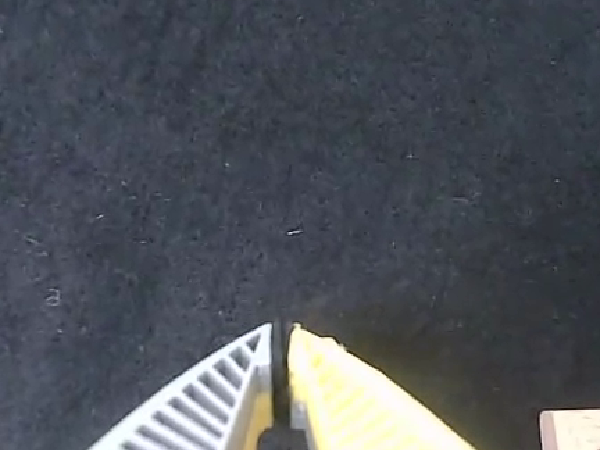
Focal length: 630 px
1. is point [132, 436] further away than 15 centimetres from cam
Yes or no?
no
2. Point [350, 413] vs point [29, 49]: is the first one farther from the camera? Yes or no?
no
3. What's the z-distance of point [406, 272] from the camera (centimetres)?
17.5 centimetres
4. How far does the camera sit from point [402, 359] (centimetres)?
16.8 centimetres
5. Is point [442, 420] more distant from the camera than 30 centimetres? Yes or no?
no
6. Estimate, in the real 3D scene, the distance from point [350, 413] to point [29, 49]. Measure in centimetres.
14.8 centimetres
